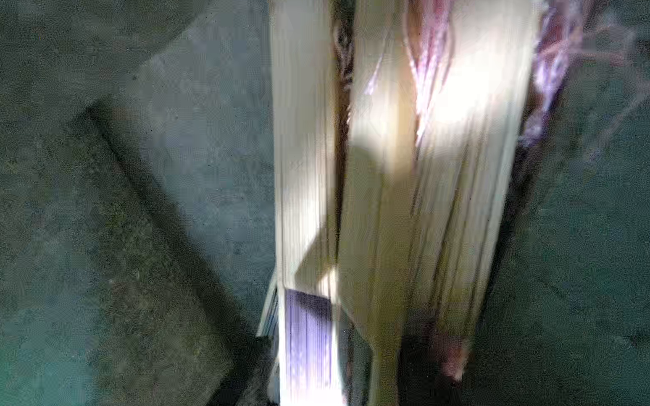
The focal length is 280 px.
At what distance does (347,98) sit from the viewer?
7.8cm

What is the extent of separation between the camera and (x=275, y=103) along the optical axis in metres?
0.083

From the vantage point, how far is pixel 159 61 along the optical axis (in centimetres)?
11.0

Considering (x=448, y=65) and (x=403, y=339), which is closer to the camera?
(x=448, y=65)

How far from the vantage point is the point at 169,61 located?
10.8 cm

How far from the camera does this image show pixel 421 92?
6.8 centimetres

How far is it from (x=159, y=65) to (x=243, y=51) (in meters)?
0.038

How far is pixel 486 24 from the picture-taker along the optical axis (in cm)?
6.1

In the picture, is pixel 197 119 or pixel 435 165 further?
pixel 197 119

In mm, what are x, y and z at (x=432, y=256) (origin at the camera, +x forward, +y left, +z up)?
(78, -30, -14)

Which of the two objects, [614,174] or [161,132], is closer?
[614,174]

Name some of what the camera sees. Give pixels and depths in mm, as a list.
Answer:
- folding fans [452, 120]: 68 mm

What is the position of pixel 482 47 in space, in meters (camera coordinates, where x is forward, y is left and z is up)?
(0.062, -0.036, 0.033)

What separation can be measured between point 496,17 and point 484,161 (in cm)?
3.0

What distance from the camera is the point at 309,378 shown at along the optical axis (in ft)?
0.334

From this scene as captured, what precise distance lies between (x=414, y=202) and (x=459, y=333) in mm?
39

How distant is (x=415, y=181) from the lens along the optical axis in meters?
0.074

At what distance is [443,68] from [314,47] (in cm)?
3.4
